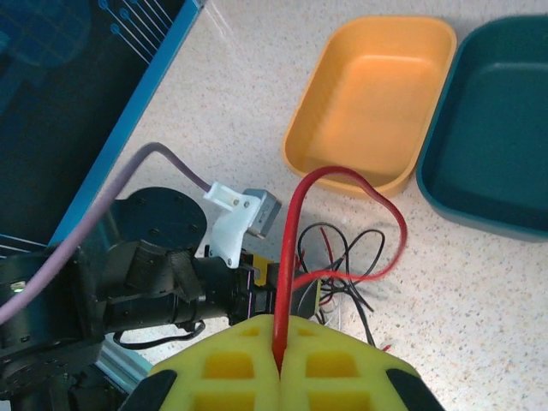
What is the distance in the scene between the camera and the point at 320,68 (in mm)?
451

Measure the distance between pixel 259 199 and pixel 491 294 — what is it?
0.261 m

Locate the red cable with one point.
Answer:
(295, 223)

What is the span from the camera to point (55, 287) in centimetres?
22.6

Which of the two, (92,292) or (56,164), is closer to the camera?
(92,292)

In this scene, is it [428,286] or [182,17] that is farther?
[182,17]

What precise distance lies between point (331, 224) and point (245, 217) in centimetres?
16.6

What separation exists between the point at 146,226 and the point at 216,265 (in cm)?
9.7

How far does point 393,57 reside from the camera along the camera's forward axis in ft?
1.562

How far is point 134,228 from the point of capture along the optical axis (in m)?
0.207

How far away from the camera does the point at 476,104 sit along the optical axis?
1.352ft

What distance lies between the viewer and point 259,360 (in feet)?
0.220

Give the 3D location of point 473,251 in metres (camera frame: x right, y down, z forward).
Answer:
(0.218, 0.046, 0.365)

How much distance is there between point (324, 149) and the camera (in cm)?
47.3

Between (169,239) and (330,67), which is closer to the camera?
(169,239)

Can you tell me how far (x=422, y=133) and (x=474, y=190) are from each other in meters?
0.094

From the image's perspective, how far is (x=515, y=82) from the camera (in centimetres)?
40.3

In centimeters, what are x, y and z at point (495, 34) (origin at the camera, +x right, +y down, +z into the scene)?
(25.5, -20.2, 38.5)
